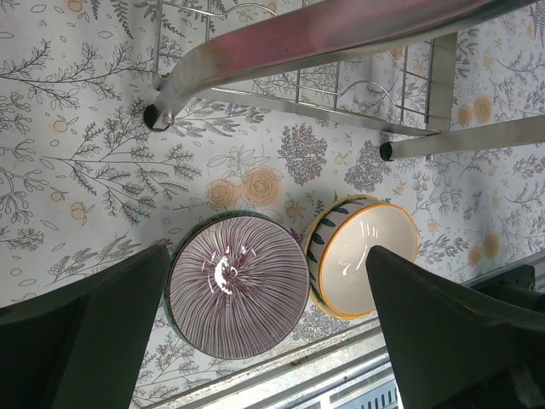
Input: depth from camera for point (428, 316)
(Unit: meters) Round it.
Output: It's 0.09 meters away.
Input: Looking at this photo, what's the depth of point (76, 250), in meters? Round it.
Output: Roughly 0.27 meters from the viewpoint.
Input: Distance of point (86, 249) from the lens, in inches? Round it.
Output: Roughly 11 inches.
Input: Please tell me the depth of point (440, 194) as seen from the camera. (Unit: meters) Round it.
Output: It's 0.44 meters away.
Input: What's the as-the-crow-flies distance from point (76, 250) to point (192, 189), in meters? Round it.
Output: About 0.11 meters, straight-line.
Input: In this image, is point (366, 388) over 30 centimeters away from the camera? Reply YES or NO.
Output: YES.
